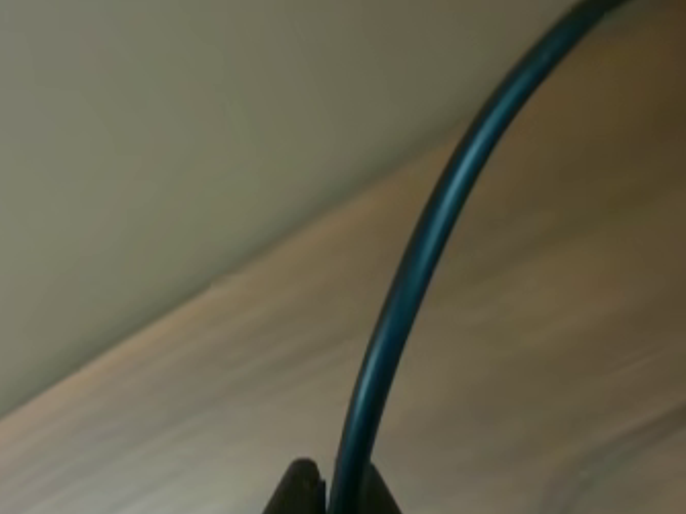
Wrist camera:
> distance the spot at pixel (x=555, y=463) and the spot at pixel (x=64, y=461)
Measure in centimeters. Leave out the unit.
38
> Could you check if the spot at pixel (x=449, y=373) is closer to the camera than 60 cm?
yes
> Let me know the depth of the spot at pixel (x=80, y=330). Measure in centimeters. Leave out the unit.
56
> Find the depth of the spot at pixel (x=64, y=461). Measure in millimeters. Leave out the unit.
535
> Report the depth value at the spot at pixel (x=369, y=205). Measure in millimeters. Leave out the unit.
522
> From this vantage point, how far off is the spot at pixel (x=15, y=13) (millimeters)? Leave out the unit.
344
